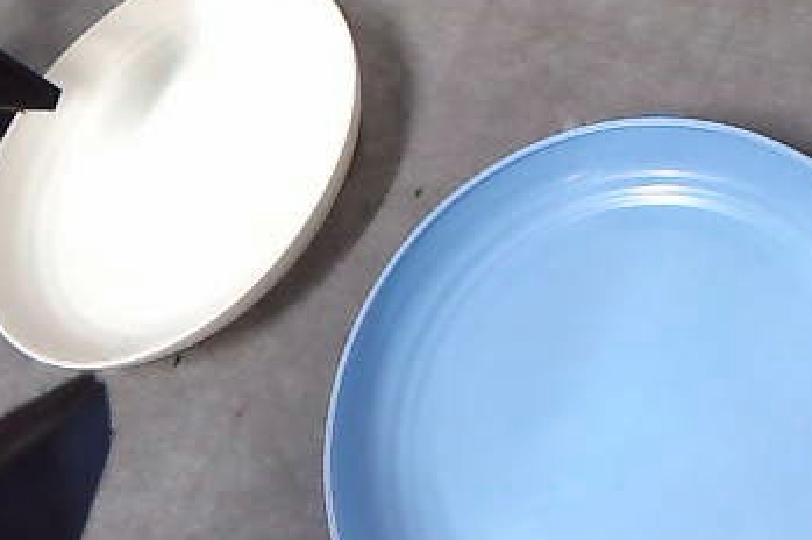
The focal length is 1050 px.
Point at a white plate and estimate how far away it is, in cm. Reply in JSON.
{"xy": [145, 208], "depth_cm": 47.2}
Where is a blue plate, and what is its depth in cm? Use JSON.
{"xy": [610, 499], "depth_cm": 32.7}
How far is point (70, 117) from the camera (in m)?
0.507
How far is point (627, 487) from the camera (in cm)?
32.6
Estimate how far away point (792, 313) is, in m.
0.330
